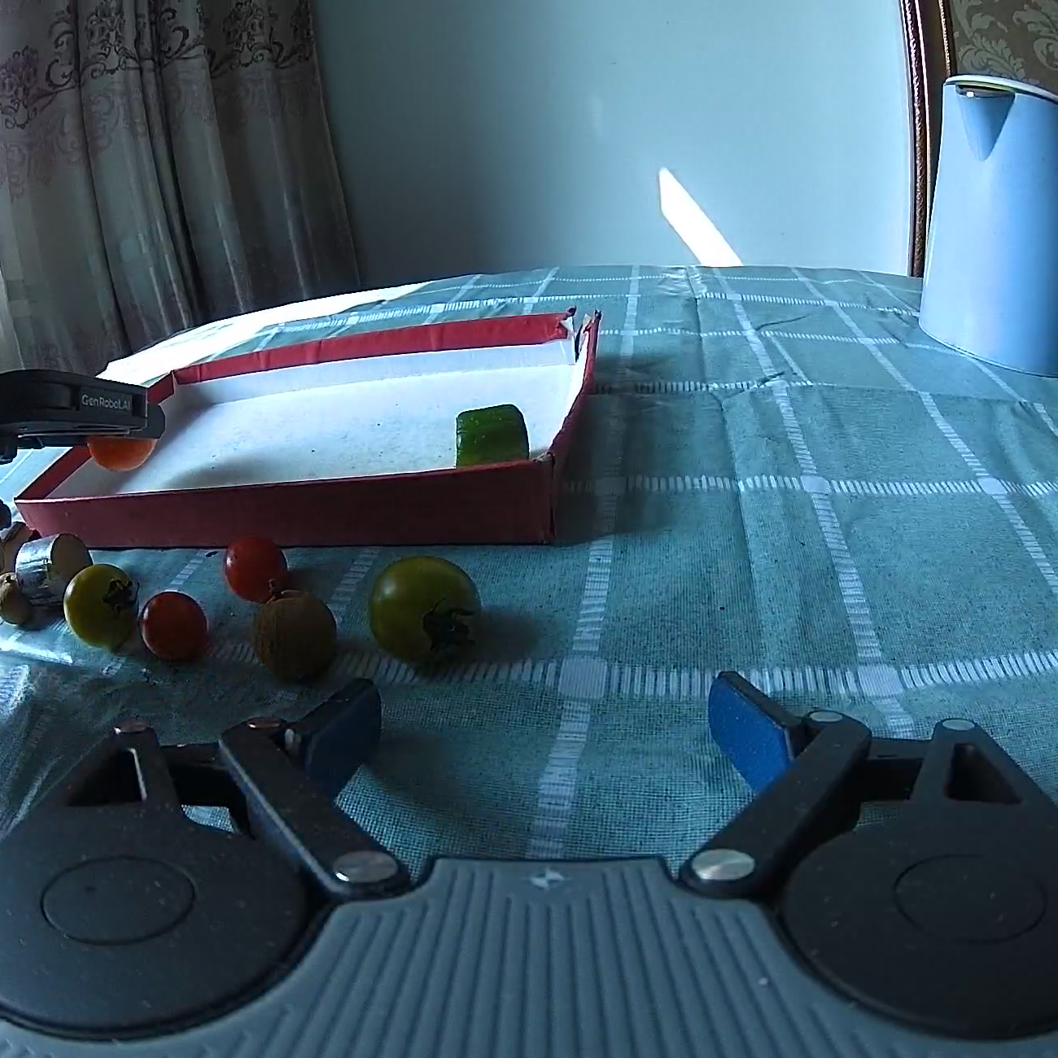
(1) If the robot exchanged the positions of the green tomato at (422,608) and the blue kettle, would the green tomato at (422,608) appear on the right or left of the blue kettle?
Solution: Right
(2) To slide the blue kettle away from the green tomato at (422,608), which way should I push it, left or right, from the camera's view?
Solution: Right
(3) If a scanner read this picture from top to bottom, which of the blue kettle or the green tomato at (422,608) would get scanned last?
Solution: The green tomato
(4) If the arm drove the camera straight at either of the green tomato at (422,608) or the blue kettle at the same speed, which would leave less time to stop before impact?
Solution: The green tomato
